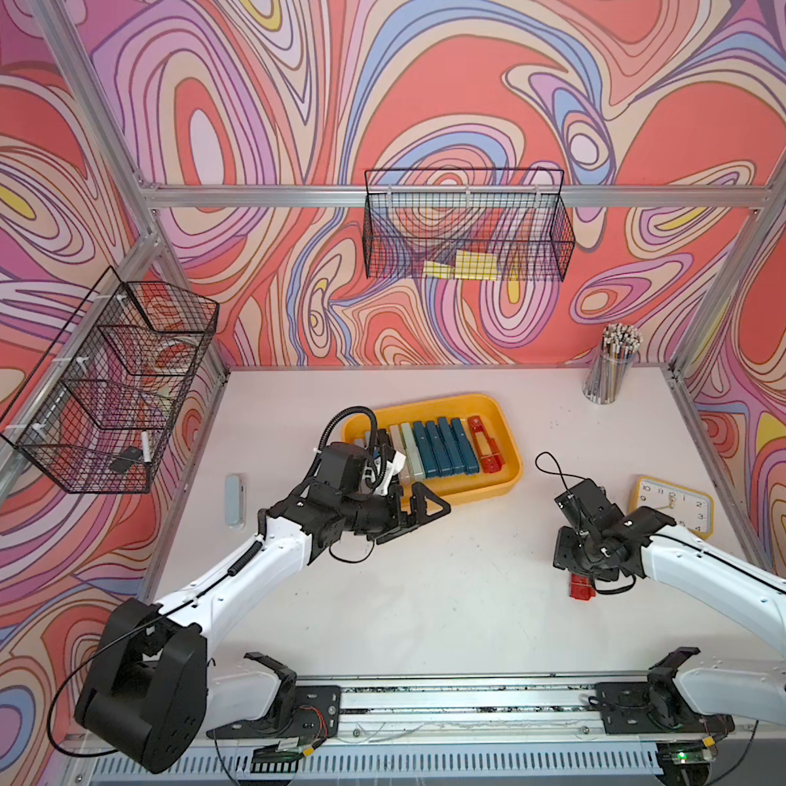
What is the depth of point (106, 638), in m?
0.423
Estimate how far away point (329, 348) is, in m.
1.225
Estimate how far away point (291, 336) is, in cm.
119.5
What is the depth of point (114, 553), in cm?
85.5
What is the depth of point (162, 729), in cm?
40.0
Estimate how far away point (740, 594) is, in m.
0.488
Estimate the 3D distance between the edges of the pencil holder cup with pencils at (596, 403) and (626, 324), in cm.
19.9
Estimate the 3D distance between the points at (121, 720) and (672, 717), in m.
0.668
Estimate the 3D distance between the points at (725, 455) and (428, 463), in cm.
68.7
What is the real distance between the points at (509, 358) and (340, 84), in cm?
71.2
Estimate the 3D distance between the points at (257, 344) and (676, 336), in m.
1.059
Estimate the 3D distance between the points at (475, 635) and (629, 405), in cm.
66.5
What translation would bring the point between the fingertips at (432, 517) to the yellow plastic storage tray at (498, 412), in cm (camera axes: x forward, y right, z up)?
25.5, 14.7, 17.5
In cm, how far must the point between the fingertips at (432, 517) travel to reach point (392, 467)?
10.9
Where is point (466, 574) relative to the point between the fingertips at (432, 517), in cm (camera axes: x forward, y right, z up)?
9.0, 6.3, -12.4
